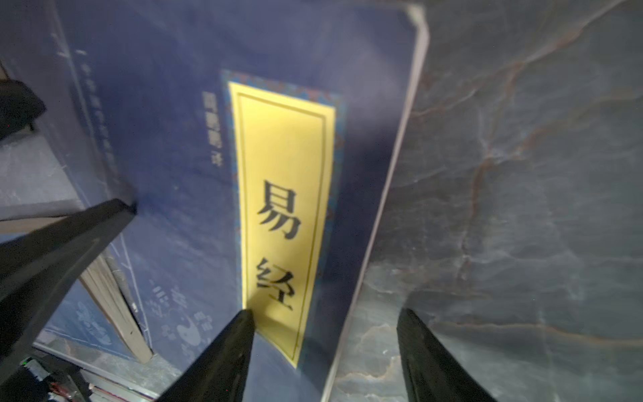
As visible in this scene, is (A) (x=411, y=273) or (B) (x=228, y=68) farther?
(A) (x=411, y=273)

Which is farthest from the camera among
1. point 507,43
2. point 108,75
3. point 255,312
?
point 255,312

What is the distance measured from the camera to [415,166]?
0.077 m

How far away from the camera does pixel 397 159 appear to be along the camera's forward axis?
79 mm

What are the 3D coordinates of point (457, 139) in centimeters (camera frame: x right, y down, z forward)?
(4.2, -1.6, 7.1)

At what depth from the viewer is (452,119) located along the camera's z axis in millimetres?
69

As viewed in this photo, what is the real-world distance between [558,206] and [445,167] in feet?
0.108

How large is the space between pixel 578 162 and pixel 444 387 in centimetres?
6.9

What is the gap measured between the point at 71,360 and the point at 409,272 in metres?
0.453

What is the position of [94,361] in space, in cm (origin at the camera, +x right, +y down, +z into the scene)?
(-26.8, 18.1, 26.4)

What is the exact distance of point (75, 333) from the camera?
221mm

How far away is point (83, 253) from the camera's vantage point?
99 millimetres

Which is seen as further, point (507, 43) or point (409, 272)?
point (409, 272)

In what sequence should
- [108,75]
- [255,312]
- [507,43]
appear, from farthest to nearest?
[255,312] > [108,75] > [507,43]

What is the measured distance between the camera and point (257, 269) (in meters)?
0.103

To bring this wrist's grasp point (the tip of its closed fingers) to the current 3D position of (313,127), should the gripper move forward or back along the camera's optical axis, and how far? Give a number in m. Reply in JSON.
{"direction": "back", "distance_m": 0.030}

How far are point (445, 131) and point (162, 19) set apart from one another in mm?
92

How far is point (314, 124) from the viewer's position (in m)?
0.064

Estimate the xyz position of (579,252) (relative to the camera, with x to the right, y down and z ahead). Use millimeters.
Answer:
(79, 16, 69)

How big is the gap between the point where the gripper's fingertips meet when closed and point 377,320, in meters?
0.026

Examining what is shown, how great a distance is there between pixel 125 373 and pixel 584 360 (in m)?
0.366

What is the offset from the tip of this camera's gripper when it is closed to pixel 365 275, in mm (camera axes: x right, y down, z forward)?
(18, -18, 4)

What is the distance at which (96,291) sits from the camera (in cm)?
17.0

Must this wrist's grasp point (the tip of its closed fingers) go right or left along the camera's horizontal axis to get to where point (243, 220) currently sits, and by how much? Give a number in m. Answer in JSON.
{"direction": "left", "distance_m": 0.033}

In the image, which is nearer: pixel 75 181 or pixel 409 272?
pixel 409 272

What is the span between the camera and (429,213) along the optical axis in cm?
8.1

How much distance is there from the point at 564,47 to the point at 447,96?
0.088 feet
